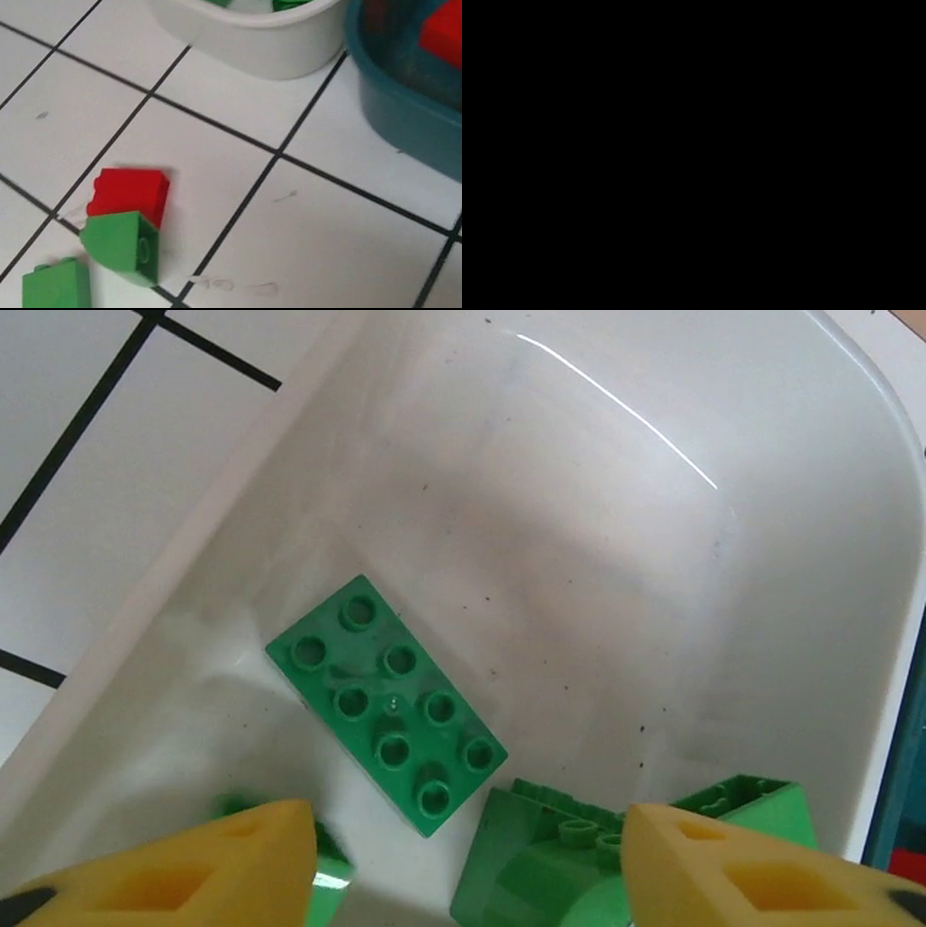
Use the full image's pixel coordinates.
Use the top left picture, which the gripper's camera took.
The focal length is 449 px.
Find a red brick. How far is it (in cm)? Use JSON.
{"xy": [129, 192], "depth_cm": 25.0}
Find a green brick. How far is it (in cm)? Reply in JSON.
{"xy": [121, 246], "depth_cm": 21.8}
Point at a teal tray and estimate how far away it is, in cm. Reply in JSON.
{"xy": [426, 129], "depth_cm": 19.4}
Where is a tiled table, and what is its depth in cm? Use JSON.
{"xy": [335, 245], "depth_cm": 22.7}
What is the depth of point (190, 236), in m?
0.25
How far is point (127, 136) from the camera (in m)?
0.29
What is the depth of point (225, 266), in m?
0.23
